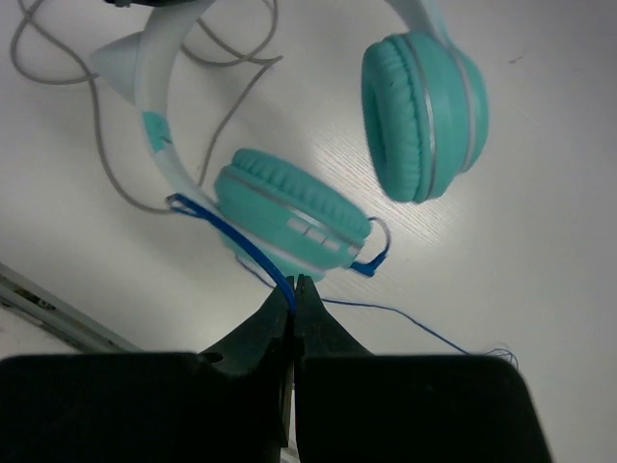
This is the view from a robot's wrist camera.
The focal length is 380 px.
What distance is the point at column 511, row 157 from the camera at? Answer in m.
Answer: The depth is 0.446 meters.
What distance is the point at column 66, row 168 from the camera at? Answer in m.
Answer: The depth is 0.376 meters.
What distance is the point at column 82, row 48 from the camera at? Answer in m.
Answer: The depth is 0.374 meters.
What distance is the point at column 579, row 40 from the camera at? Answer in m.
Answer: The depth is 0.454 meters.
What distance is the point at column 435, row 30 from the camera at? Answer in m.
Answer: The depth is 0.195 meters.
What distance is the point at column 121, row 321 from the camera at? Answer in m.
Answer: The depth is 0.390 meters.
